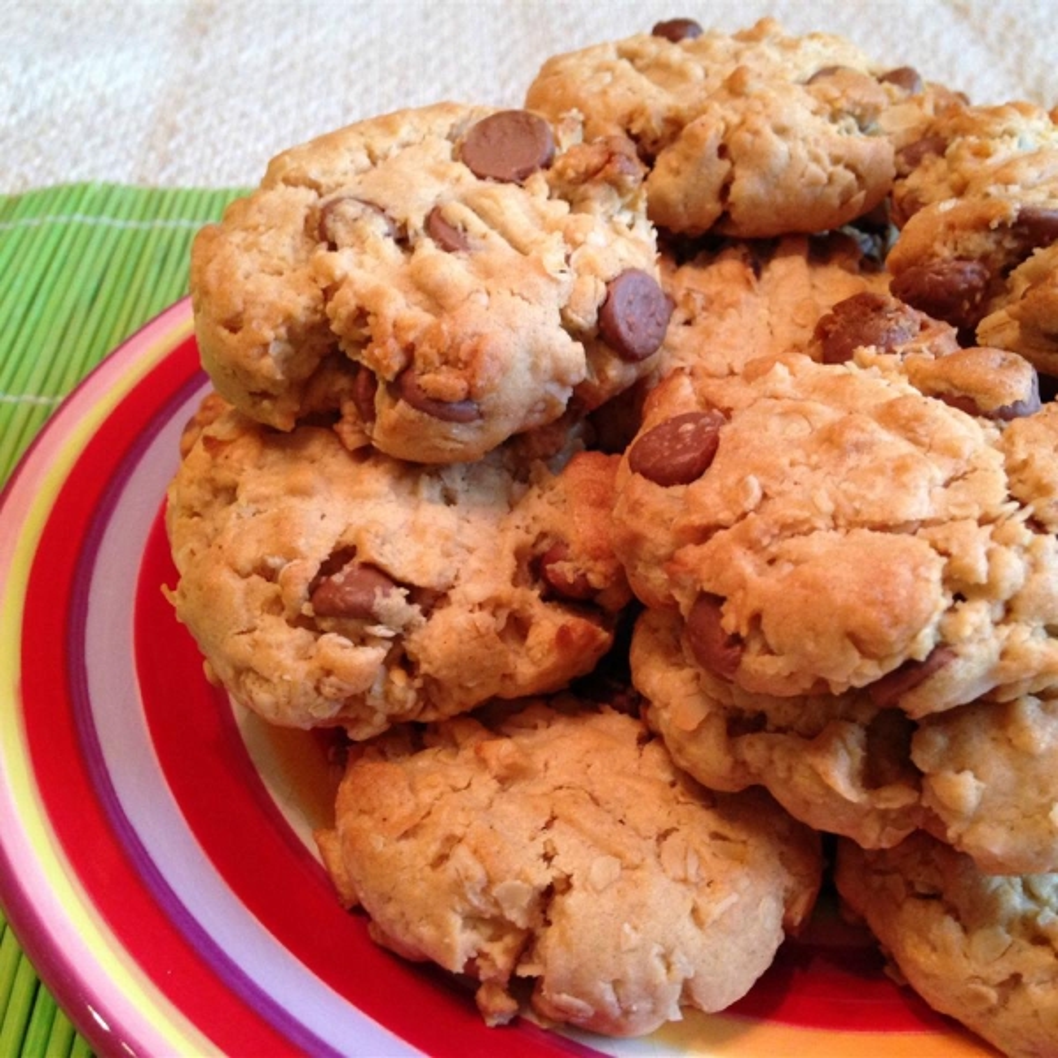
how far away is point <304, 217> from the camera in this shot
[centimetres] Tell me briefly.
24.2 cm.
How far are point <759, 521> and the chocolate chip at <1000, 409> from each other? [centimetres] Tell me briefly.
Straight line: 3.5 cm.
What is the depth value of point <316, 845>? [centimetres] Tell me briefly.
23.6 cm from the camera.
